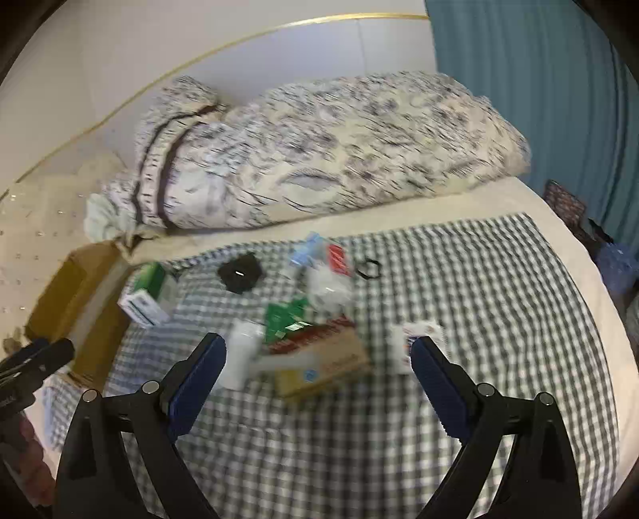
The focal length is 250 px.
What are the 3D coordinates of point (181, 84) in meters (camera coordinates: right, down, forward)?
(-0.569, -0.755, 0.680)

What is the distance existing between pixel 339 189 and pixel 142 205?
479mm

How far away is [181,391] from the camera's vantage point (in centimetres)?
6.8

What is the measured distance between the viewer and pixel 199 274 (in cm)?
45.6

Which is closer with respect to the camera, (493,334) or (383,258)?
(493,334)

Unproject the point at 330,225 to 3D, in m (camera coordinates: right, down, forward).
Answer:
(0.021, -0.085, 0.488)

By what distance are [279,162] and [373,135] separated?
0.211m

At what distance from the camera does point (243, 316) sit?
14.36 inches

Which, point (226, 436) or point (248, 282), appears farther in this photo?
point (248, 282)

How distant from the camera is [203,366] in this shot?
8.7cm

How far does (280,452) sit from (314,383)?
0.302 ft

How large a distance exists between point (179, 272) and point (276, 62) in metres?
1.012

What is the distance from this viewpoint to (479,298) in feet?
0.953

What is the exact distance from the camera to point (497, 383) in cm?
20.3

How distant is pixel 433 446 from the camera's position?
18.1 centimetres

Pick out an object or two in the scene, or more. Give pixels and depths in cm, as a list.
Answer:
- medicine box [319, 359]: 25.7 cm

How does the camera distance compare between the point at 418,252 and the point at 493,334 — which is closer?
the point at 493,334

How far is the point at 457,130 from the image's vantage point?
1.478ft
